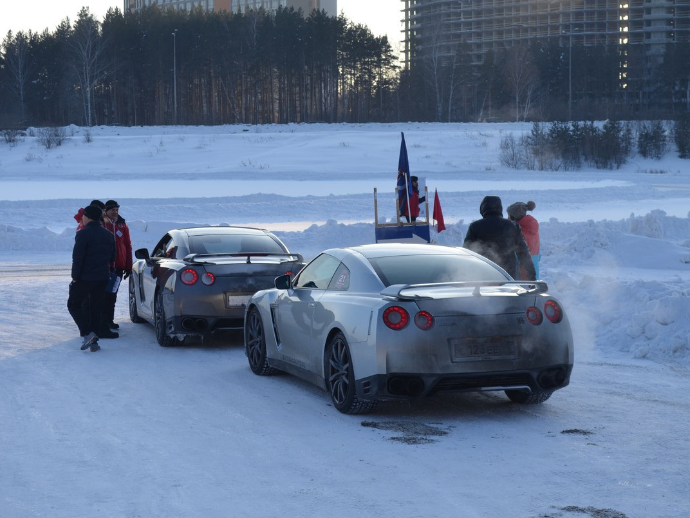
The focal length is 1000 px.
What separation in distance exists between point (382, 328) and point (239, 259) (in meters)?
4.25

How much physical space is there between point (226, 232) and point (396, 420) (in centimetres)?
511

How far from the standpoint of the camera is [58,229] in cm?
2777

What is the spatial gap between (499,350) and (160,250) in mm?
6356

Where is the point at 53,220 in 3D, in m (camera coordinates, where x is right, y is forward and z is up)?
(-8.66, 29.41, 1.14)

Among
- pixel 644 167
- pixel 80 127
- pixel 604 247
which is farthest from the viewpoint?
pixel 80 127

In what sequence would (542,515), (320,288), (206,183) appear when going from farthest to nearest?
1. (206,183)
2. (320,288)
3. (542,515)

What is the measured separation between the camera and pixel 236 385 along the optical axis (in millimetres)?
9092

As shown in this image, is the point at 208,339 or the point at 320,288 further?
the point at 208,339

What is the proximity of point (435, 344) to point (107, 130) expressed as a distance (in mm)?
71818

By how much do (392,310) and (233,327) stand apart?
409 cm

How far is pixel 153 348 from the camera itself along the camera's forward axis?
11342 mm

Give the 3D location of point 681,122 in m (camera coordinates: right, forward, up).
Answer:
(23.72, 70.80, 9.65)

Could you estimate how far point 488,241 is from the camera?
10744 millimetres

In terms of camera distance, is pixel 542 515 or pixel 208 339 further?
pixel 208 339

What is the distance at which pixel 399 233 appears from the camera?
2053cm

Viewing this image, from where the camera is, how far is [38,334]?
12.0 meters

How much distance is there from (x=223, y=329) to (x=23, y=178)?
135 ft

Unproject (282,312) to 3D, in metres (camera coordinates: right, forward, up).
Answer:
(-0.57, 9.14, -0.49)

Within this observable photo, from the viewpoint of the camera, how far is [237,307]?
11.0 meters

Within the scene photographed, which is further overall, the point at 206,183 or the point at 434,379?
the point at 206,183

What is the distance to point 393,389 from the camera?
7341 millimetres

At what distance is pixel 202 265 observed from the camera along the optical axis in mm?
11072
